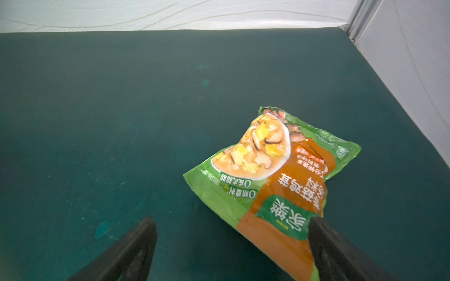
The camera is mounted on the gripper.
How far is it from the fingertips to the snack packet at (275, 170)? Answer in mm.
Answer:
Approx. 81 mm.
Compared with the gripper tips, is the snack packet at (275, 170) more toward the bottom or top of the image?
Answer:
Top.
